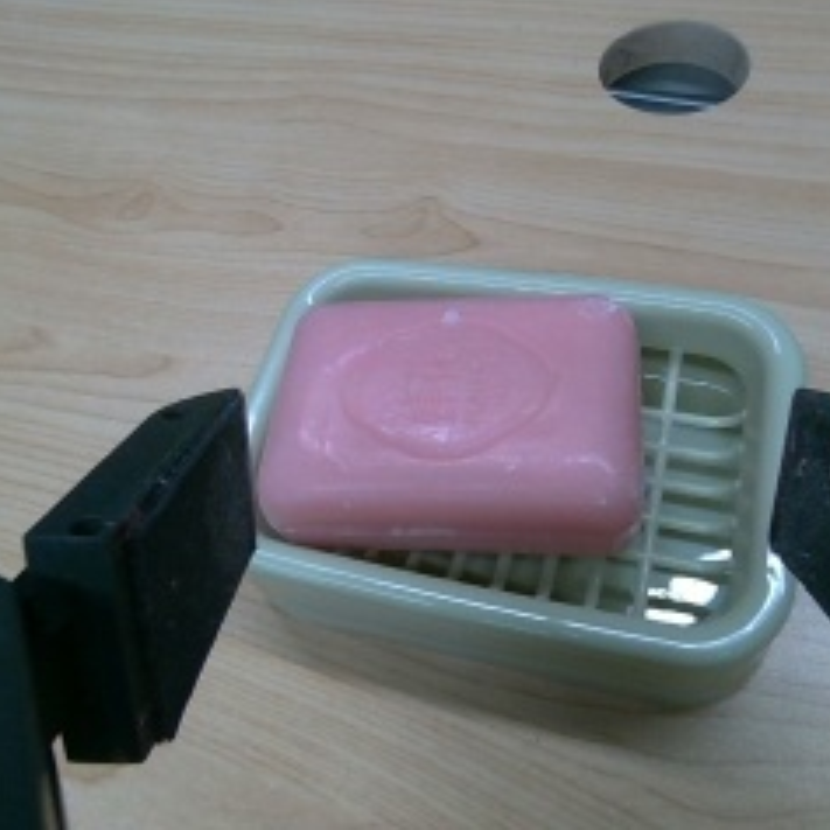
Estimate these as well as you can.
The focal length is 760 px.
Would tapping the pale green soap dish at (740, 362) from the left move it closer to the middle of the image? no
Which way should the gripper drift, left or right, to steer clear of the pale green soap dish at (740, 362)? left
